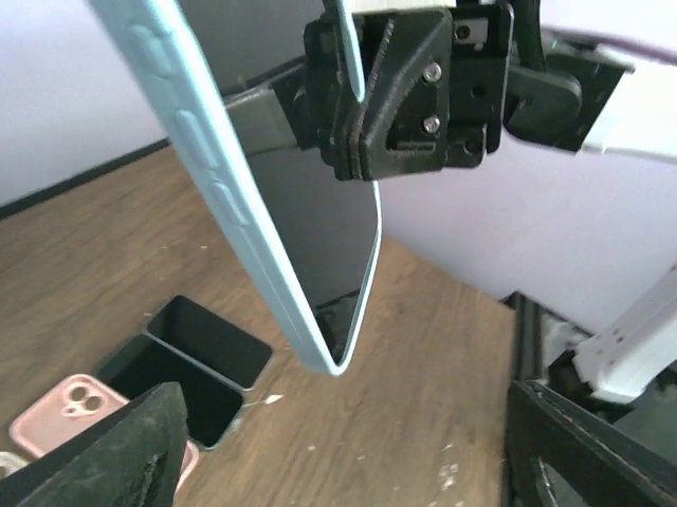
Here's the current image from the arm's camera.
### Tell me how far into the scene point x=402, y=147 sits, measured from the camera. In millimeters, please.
Somewhere near 181 millimeters.

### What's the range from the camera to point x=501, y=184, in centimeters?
I'd say 72.4 centimeters.

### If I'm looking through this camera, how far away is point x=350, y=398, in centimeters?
Looks like 51.4 centimeters.

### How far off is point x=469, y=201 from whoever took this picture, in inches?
Point x=469, y=201 sits about 29.9 inches away.

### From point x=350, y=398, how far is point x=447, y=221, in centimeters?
About 42.0 centimeters apart.

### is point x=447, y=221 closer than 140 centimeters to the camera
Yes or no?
Yes.

